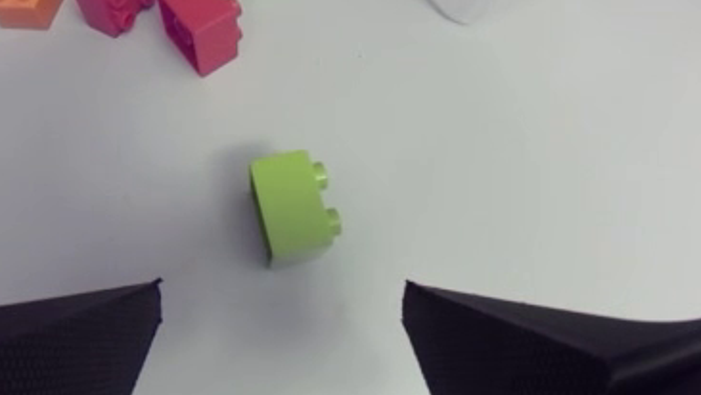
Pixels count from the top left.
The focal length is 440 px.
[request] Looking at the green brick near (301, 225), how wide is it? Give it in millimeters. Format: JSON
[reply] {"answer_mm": 19}
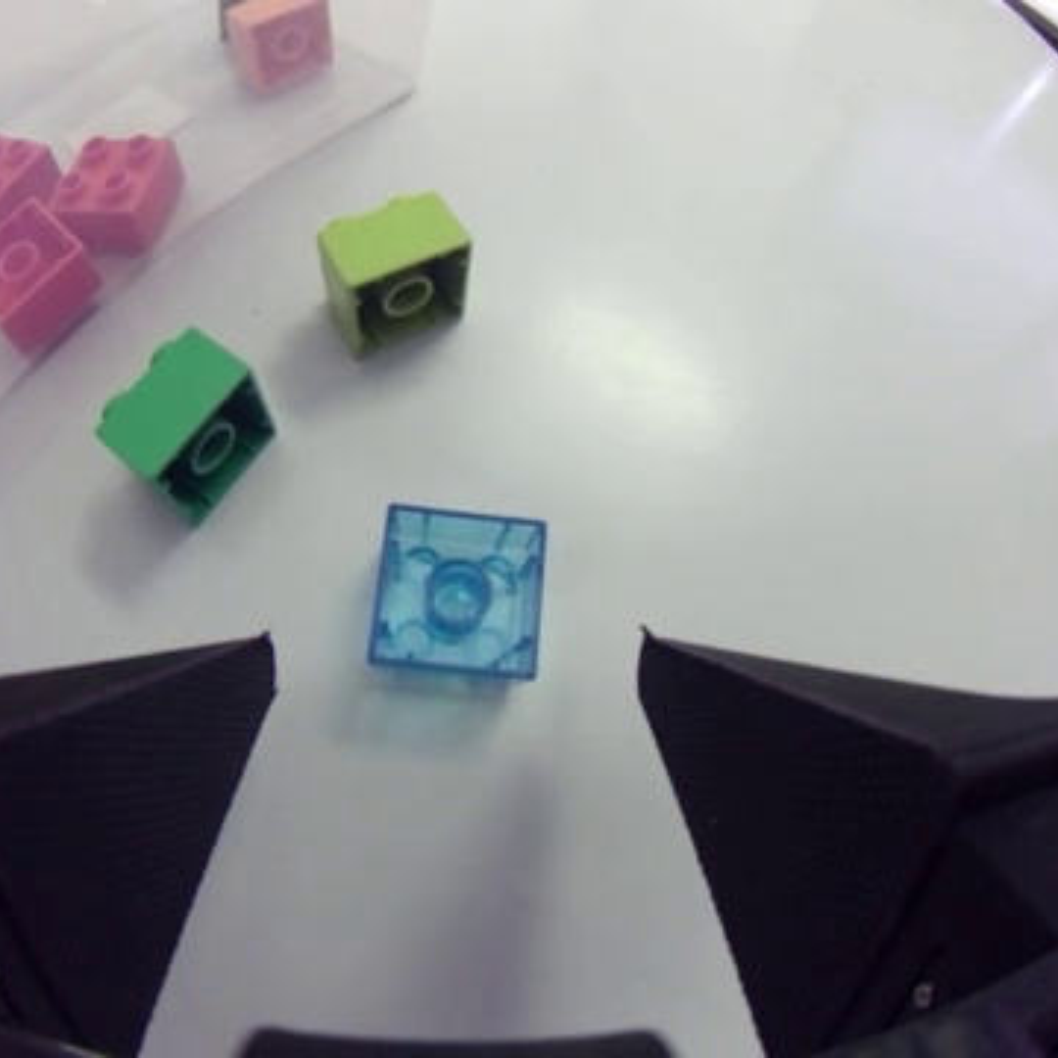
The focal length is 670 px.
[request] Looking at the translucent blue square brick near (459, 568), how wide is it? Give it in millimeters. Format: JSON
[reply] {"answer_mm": 31}
